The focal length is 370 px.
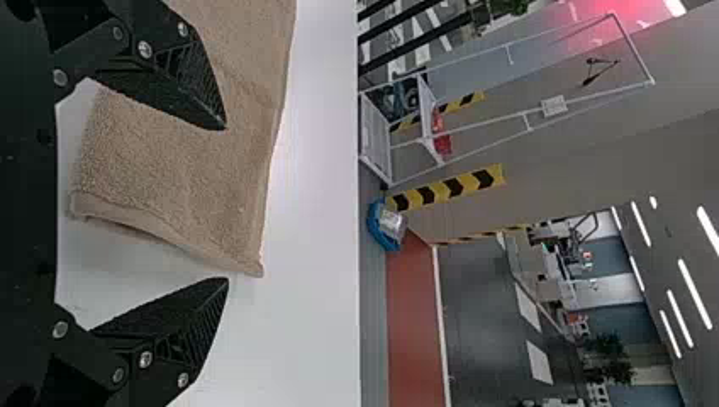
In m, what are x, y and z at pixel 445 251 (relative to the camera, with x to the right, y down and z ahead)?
(0.772, 0.482, 3.555)

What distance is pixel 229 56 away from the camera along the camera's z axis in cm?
36.5

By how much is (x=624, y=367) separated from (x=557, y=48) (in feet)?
42.209

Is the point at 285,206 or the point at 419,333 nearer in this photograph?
the point at 285,206

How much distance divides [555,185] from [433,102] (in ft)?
3.041

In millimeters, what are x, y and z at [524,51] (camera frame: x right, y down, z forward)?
(1045, -983, 2393)

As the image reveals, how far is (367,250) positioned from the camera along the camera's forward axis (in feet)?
7.449

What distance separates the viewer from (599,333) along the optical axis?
1194.1 cm

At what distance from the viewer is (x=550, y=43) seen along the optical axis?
231.7cm

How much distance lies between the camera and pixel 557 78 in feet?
7.279

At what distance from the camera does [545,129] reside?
211.5 cm

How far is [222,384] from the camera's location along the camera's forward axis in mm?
287

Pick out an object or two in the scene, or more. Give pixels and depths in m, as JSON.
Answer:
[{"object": "towel", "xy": [178, 160], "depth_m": 0.286}]

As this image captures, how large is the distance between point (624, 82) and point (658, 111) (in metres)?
0.241

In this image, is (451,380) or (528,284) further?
(528,284)

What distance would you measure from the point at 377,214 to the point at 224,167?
6.440 ft

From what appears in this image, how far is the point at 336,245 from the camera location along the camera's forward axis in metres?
0.478

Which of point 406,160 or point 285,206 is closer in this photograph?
point 285,206
